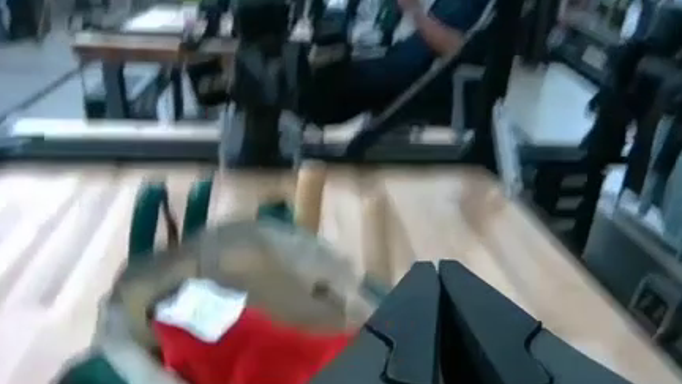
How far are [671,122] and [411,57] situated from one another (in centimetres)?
121.6

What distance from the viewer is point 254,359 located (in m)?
0.239

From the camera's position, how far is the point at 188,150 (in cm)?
81.6

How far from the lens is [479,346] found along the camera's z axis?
69 millimetres

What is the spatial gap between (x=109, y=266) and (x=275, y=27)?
1.046 feet

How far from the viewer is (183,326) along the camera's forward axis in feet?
0.778

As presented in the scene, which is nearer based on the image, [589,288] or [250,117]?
[589,288]

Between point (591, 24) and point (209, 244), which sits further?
point (591, 24)

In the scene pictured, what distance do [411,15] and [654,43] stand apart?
4.145 ft

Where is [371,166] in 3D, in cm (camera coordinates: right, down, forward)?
(5.1, -4.0, 82.8)

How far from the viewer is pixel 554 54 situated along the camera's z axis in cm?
100.7

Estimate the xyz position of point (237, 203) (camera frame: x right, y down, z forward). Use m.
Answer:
(-0.134, 0.015, 0.686)

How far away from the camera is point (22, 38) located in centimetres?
478.0

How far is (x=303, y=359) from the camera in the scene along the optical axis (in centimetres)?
24.4

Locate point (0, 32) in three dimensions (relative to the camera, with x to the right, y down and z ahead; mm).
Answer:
(-2885, -1357, 4651)

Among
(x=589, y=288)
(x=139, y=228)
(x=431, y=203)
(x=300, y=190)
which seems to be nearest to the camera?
(x=139, y=228)

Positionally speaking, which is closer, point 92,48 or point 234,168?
point 234,168

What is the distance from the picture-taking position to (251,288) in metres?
0.307

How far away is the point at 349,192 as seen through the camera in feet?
2.410

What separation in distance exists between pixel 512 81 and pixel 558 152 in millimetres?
189

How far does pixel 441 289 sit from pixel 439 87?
2.427 feet

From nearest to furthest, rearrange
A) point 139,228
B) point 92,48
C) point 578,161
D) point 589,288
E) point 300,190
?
point 139,228 → point 300,190 → point 589,288 → point 578,161 → point 92,48

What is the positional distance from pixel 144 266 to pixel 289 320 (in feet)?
0.278
